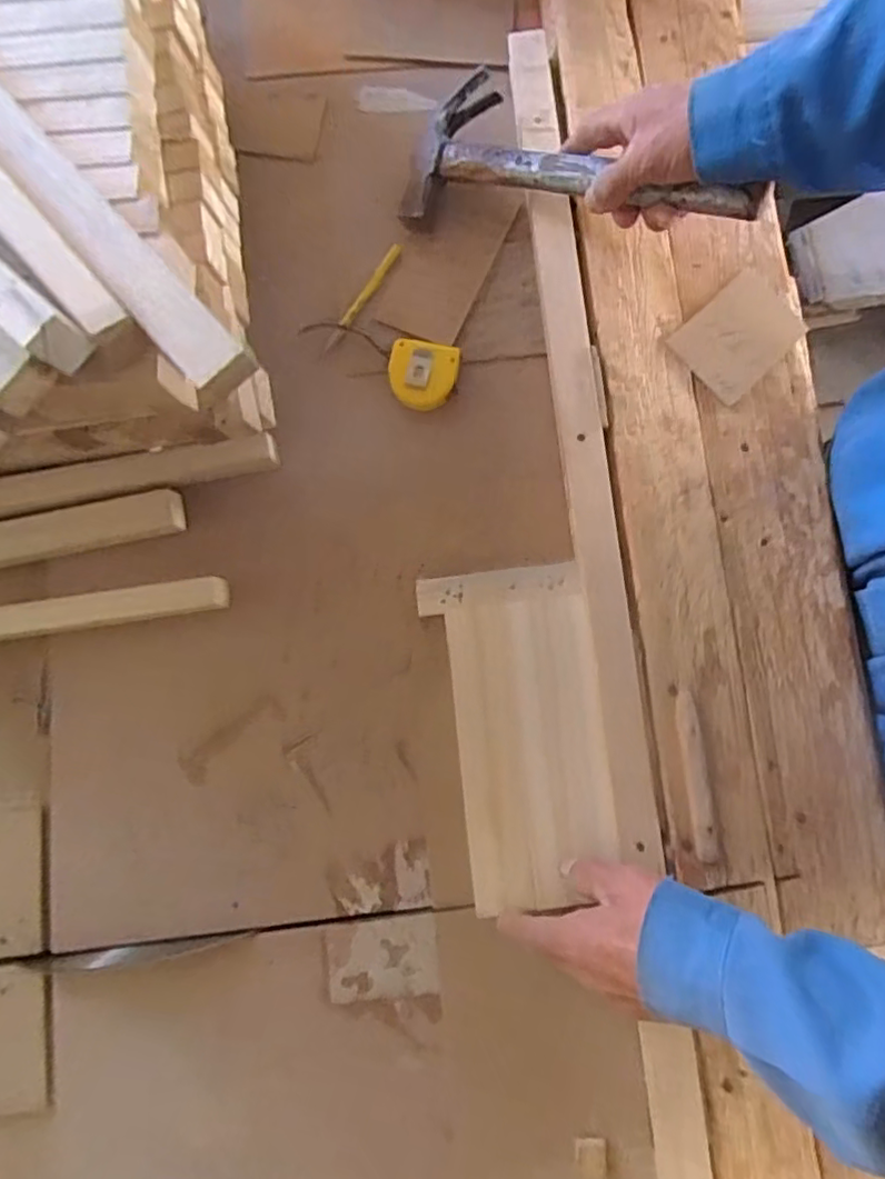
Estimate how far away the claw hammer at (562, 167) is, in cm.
49.8
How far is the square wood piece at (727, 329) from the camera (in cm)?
53.6
